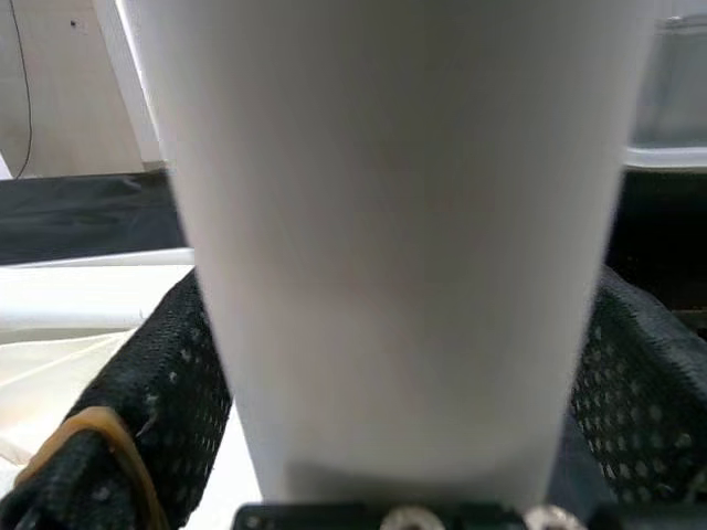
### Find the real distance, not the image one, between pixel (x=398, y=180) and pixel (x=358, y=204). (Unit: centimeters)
0.5 cm

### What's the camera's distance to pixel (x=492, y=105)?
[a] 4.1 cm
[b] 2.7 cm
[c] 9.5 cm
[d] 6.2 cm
[a] 4.1 cm

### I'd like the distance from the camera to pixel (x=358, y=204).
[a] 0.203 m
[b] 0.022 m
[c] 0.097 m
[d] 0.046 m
[d] 0.046 m

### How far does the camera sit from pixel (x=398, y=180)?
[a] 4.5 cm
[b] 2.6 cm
[a] 4.5 cm

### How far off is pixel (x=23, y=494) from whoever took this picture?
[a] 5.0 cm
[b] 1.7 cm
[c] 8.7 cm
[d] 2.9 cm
[a] 5.0 cm

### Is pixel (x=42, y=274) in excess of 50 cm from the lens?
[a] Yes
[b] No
[b] No

